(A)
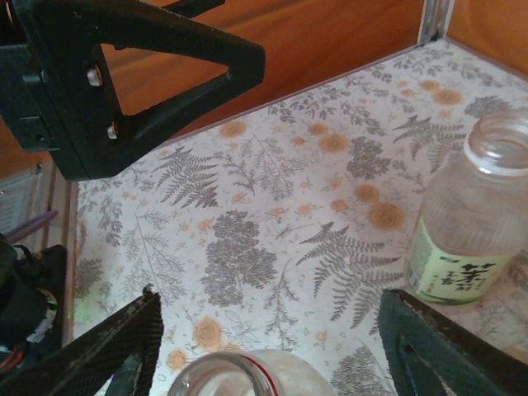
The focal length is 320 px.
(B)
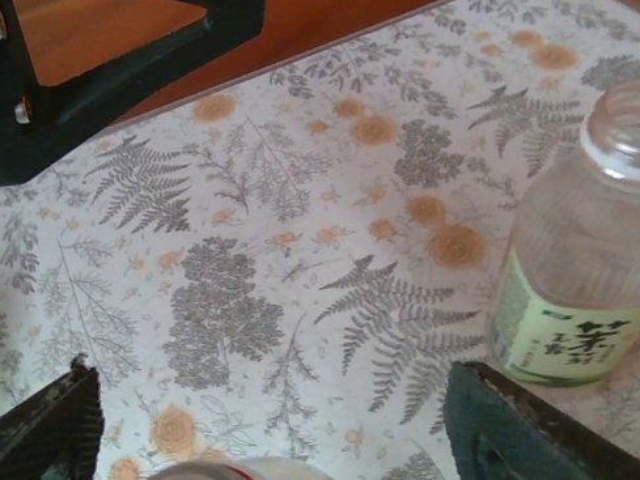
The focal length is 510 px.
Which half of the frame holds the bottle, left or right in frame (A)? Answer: right
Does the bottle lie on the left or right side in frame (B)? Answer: right
